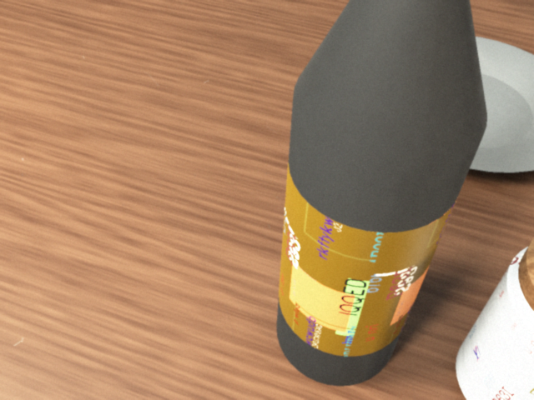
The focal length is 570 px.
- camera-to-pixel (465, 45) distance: 0.189 meters
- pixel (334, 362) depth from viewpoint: 0.318 meters
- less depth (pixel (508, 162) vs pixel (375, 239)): pixel (375, 239)
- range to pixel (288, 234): 0.273 meters
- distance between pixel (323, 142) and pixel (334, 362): 0.157 meters
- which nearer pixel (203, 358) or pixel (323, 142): pixel (323, 142)
